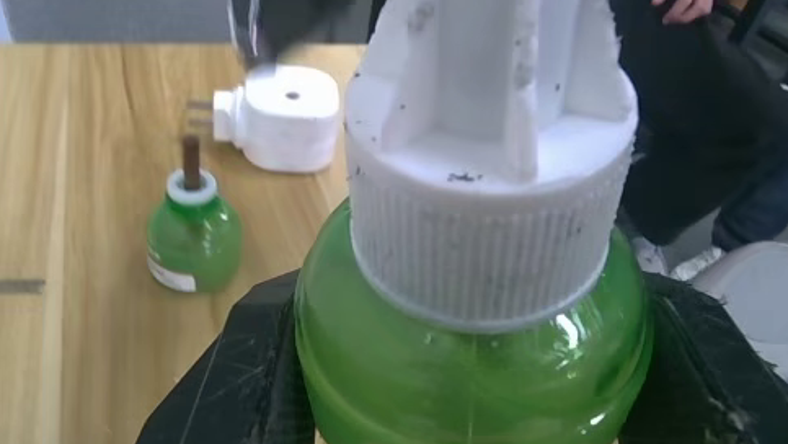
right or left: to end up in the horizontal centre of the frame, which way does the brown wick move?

right

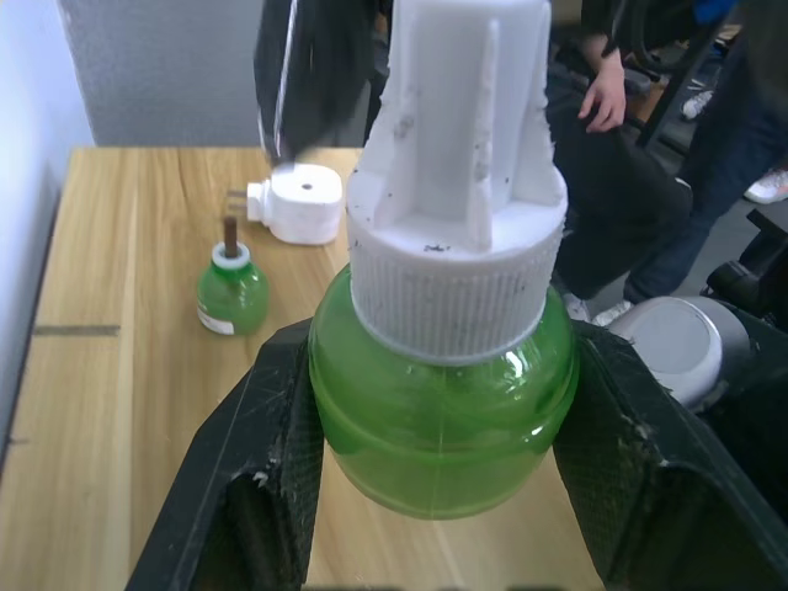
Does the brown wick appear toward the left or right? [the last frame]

left

